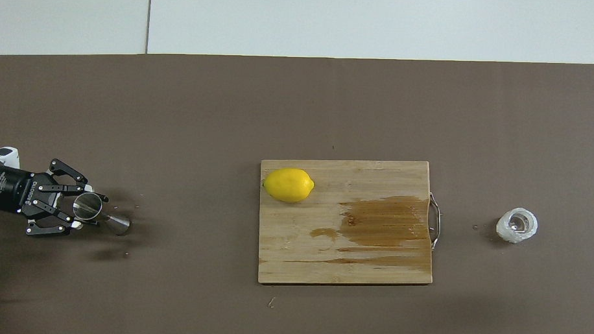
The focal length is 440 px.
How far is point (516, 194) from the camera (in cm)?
89.1
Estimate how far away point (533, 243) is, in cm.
88.4
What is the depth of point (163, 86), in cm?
92.0
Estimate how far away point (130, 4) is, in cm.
94.5
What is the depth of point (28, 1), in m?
0.951
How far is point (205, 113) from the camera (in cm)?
91.2
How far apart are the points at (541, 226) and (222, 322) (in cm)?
65.4
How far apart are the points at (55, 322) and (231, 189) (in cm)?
41.9
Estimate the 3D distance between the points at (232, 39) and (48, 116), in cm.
40.5
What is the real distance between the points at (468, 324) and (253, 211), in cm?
47.4
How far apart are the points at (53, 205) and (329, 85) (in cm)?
56.2
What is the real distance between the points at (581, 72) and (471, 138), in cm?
27.7
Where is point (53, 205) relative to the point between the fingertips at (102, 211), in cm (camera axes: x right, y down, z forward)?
-7.0, -1.0, -2.5
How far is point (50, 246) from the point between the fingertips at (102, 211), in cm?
17.3
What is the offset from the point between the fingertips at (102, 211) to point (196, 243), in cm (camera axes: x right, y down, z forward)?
13.7, 5.9, 9.4
